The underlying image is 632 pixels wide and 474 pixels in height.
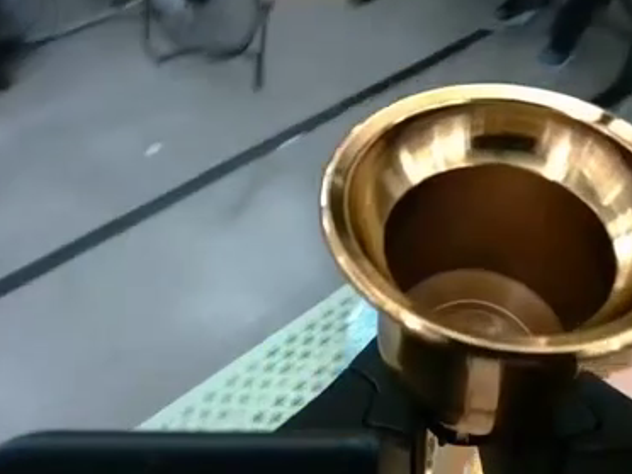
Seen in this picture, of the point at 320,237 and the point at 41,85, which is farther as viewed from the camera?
the point at 41,85

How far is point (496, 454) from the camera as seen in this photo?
7.5cm

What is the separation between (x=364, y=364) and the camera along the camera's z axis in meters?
0.07

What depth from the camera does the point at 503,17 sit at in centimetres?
262.4

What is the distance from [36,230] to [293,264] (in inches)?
33.61

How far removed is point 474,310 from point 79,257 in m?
1.89

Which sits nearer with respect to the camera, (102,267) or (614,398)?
(614,398)

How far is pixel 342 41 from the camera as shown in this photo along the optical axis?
2.59 m

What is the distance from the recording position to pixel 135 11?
2.88m

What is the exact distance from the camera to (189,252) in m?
1.80

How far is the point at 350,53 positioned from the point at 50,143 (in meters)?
1.29

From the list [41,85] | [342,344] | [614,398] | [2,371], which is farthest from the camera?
[41,85]

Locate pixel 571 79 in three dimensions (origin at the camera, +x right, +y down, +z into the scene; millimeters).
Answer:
(1122, -694, 2265)

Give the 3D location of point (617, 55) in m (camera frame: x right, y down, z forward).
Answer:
(1.405, -0.849, 2.370)

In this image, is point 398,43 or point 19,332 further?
point 398,43

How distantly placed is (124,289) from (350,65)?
137.9 centimetres

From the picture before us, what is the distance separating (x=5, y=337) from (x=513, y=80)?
2058 millimetres

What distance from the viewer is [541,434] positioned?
59 mm

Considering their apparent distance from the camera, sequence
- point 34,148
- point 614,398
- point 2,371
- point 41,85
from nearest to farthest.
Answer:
point 614,398 → point 2,371 → point 34,148 → point 41,85

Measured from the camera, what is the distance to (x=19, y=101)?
7.939 feet

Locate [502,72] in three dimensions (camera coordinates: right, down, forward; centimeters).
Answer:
(82.9, -73.4, 234.2)

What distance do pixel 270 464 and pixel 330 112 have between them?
2267mm

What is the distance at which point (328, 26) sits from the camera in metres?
2.69
